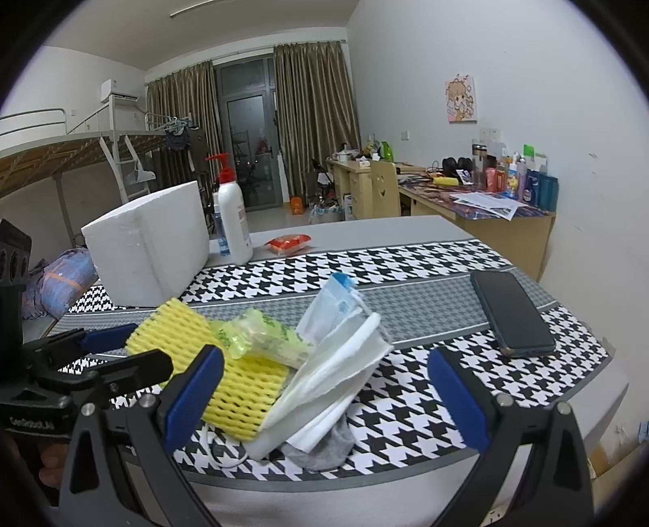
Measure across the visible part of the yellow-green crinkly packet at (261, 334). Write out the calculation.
True size ≈ 3.2 cm
Edge pixels: (258, 358), (265, 314)
Size in the image = √((265 - 258)² + (358 - 314)²) = 45 px
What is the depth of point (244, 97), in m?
3.020
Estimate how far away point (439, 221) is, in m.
0.547
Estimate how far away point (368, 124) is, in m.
2.815
